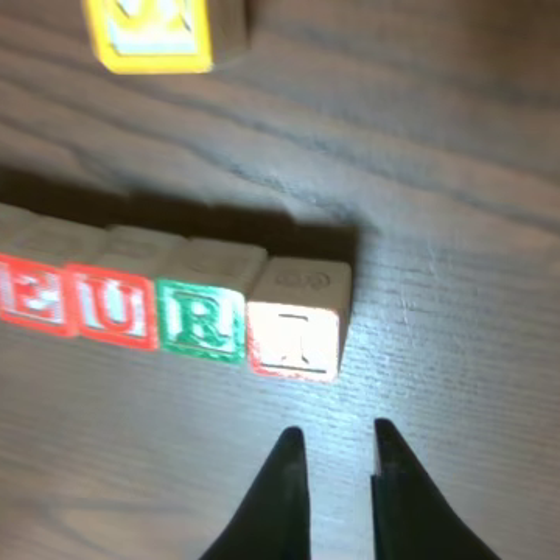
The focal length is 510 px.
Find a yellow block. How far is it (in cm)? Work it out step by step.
Position in the image: (157, 36)
Edge pixels: (92, 36), (245, 36)
Size in pixels = 245 - 92 = 153 px
Actual size ≈ 4.0 cm
Depth = focal length · actual size / size in pixels = 510 · 4.0 / 153 = 13.3 cm
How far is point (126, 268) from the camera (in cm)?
16.4
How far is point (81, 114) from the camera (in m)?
0.169
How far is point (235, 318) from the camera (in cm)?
16.2
